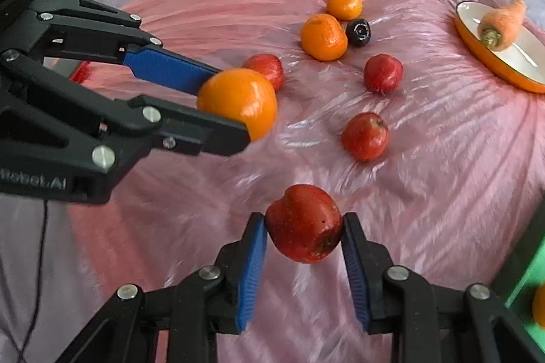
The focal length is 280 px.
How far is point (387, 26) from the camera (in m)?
0.27
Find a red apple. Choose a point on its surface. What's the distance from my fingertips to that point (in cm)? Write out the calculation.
Where the fingertips would meet: pixel (304, 224), depth ≈ 12.9 cm
Red apple: pixel (304, 223), depth ≈ 10.3 cm
Ahead = object depth − fingertip depth = 10.3 − 12.9 = -2.6 cm
Right of the fingertips ≈ 0.0 cm
Down from the fingertips ≈ -0.8 cm
Straight-line distance = √(ahead² + right² + down²) = √((-2.6)² + 0.0² + (-0.8)²) = 2.7 cm
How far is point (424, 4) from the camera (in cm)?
30.4
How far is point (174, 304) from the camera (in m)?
0.06
